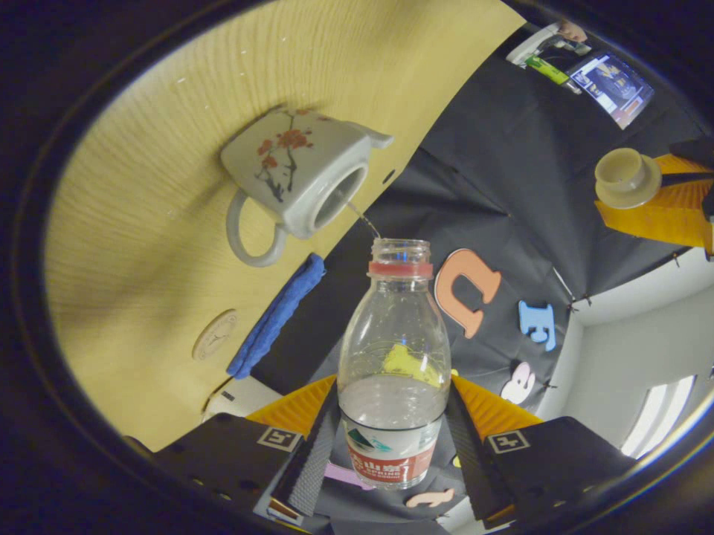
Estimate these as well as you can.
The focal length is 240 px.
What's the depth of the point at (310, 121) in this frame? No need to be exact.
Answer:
5 inches
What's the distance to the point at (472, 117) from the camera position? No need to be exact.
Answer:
24 inches
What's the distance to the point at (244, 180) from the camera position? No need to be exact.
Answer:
5 inches
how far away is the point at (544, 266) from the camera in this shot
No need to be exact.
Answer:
42 inches
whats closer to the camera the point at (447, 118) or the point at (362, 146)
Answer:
The point at (362, 146)
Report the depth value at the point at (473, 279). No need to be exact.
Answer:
35 inches
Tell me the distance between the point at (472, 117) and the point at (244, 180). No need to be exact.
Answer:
34 inches
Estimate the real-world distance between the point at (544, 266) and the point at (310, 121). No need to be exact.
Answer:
57 inches
